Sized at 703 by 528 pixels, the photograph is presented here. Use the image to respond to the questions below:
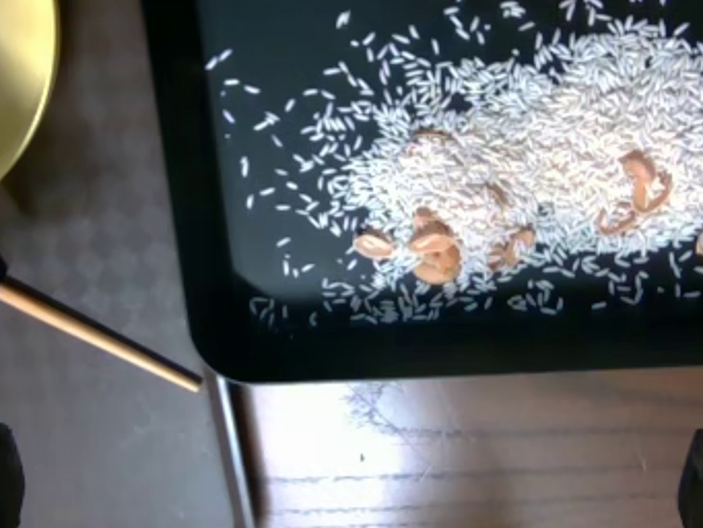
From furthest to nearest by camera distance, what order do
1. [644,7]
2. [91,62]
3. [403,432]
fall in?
[403,432] → [91,62] → [644,7]

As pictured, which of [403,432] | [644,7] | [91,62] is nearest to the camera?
[644,7]

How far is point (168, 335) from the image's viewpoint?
321 millimetres

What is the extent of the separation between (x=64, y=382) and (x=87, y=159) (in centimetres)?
11.3

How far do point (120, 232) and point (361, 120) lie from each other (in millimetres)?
123

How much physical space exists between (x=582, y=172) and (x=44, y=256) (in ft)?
0.817

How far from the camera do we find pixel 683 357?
0.917 feet

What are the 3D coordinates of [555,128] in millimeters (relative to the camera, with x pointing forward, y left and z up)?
(280, -86, 57)

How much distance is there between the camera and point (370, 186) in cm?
29.4

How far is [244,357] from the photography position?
0.300 metres

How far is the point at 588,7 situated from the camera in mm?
267

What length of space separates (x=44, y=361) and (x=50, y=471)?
0.202ft

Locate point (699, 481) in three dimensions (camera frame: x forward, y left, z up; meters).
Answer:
(0.093, -0.048, -0.030)

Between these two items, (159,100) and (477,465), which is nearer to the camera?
(159,100)

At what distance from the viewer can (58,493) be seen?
351 mm

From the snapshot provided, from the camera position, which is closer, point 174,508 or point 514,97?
point 514,97

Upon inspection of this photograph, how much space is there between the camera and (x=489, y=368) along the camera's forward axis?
291mm

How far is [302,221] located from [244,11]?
0.308 ft

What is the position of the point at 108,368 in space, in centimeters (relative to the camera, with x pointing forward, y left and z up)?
(32.9, 12.0, -5.1)

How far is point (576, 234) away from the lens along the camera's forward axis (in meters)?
0.291

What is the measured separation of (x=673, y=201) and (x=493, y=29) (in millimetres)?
105

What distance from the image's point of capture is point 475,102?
28.0 centimetres
